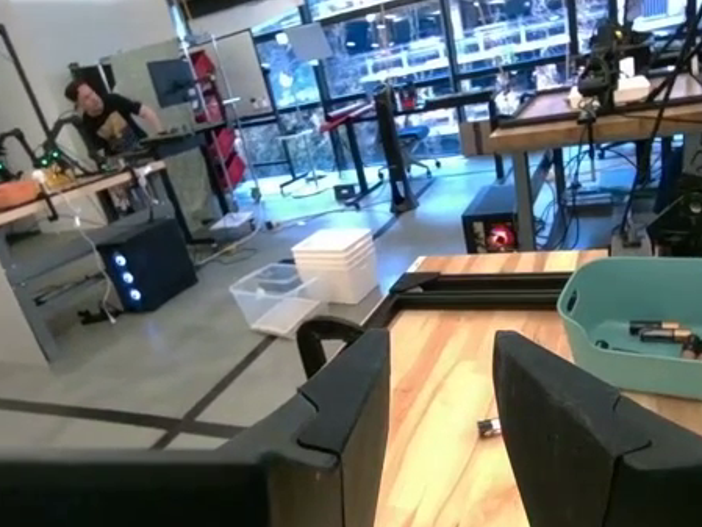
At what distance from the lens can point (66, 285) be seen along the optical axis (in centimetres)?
335.8

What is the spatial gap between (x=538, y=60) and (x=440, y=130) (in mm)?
1084

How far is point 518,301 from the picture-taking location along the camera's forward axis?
63.3 centimetres

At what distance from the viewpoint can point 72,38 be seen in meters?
4.145

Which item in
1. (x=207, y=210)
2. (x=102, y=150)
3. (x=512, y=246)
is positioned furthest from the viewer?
(x=207, y=210)

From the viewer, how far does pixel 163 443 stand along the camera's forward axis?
2023 millimetres

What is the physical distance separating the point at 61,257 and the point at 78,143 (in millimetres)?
947

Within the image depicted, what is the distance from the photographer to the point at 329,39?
4578mm

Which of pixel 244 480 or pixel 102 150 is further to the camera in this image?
pixel 102 150

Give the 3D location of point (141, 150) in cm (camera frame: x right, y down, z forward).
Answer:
(-148.9, -80.6, 377.7)

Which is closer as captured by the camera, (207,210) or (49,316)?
(49,316)

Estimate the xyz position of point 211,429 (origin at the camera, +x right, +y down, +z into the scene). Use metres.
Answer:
(-0.538, 0.648, 2.026)

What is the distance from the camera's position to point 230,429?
1991 mm

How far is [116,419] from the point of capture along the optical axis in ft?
7.466

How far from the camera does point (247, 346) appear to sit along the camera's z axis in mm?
2615

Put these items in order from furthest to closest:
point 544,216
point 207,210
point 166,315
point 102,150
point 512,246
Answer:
point 207,210, point 102,150, point 166,315, point 544,216, point 512,246

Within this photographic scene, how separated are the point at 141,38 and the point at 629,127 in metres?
4.371

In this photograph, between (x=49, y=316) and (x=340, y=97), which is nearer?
(x=49, y=316)

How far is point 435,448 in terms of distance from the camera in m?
0.447

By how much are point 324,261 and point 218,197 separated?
2.286 meters

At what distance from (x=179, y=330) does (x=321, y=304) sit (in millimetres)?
885

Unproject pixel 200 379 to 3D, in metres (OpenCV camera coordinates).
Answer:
(-0.692, 0.540, 2.426)

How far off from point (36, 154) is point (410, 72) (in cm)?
294.4
